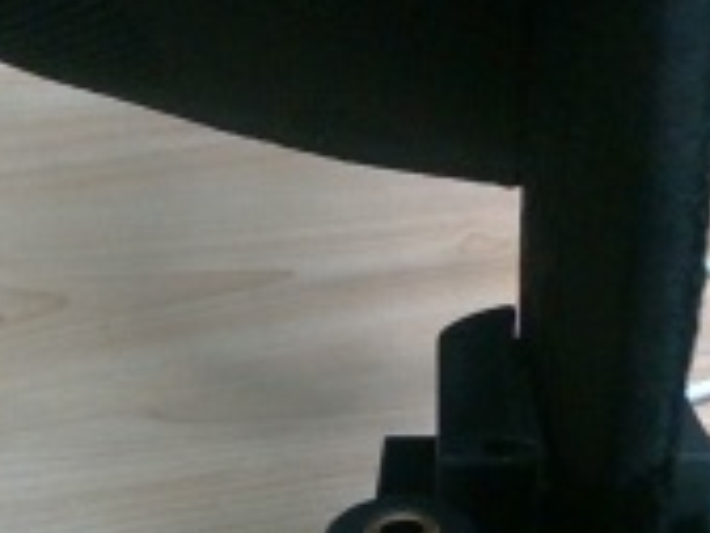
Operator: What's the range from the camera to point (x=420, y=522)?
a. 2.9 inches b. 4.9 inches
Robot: a.
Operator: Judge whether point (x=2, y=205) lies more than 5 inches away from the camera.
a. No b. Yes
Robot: b.
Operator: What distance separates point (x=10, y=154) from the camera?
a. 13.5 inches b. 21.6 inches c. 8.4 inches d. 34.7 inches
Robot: a.
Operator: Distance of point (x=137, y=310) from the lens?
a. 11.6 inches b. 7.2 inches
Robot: a.
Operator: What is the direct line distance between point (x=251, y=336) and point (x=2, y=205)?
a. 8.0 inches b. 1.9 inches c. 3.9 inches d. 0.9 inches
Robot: c.
